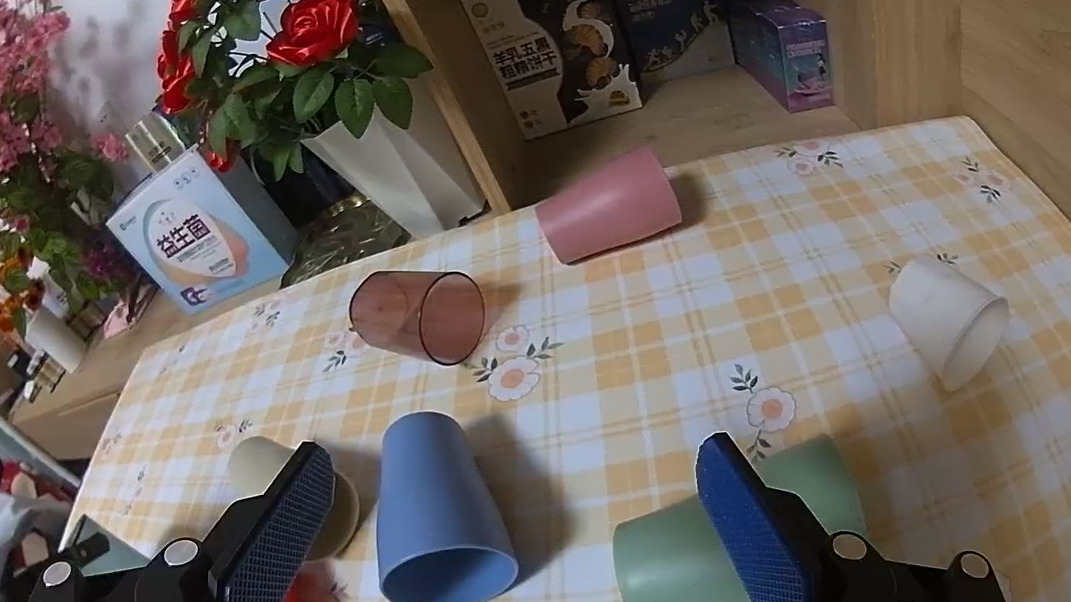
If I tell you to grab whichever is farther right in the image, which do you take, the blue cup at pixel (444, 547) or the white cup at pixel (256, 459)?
The blue cup
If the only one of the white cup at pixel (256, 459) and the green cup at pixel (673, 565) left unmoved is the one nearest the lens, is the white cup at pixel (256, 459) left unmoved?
No
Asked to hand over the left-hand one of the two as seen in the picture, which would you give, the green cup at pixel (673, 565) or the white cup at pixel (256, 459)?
The white cup
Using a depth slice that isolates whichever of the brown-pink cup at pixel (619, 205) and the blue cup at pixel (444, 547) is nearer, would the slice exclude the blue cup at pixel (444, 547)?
No
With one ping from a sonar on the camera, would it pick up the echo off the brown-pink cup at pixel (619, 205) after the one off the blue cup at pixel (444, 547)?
Yes
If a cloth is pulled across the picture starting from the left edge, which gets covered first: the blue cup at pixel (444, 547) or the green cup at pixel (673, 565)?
The blue cup
